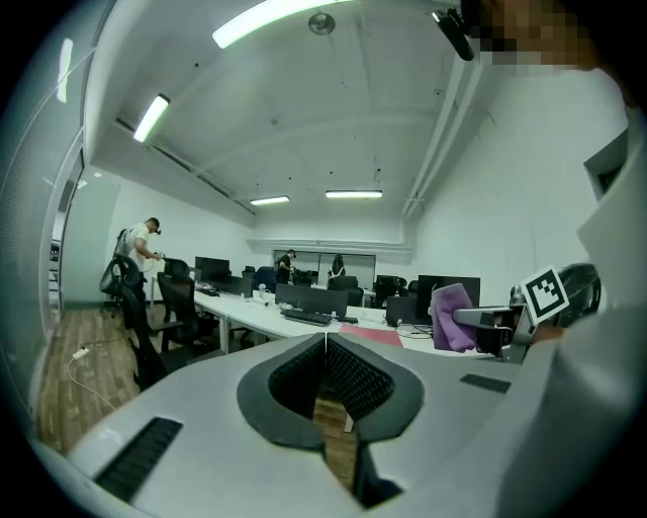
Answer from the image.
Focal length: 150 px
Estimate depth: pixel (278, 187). 395 centimeters
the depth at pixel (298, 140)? 237 centimeters
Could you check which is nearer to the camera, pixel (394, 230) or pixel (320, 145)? pixel (320, 145)
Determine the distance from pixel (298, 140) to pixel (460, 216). 293 centimeters
